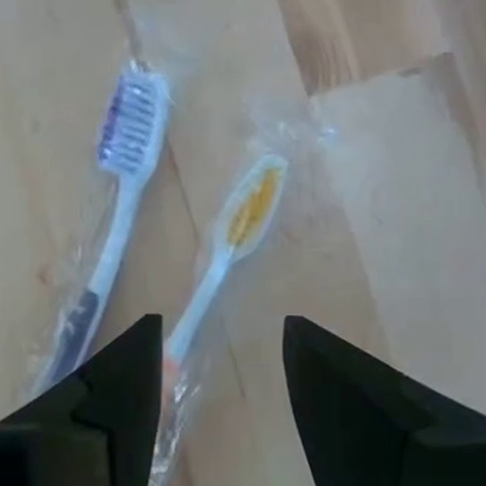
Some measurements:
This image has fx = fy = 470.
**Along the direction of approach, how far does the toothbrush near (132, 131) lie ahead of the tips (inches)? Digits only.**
2

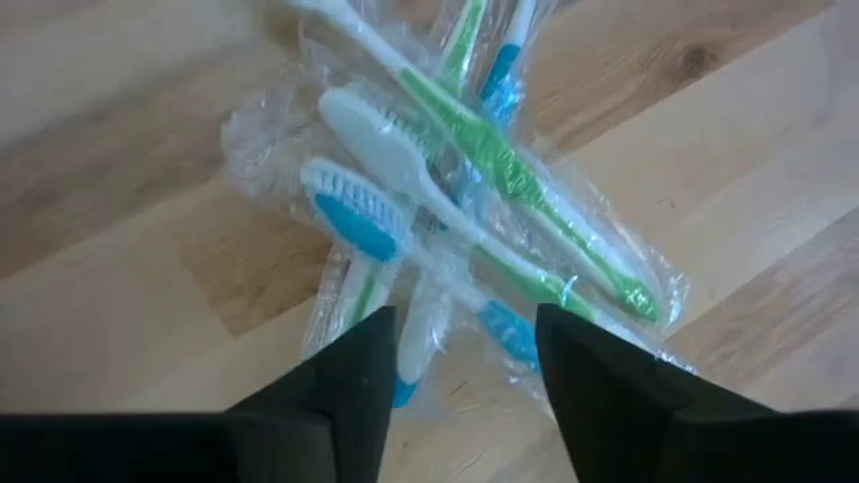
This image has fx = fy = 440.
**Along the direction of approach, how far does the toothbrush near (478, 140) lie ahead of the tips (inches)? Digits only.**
1

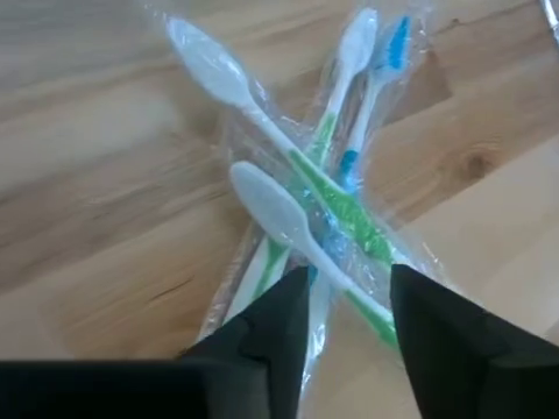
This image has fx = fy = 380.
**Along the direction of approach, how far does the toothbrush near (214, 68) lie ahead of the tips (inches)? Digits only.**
2

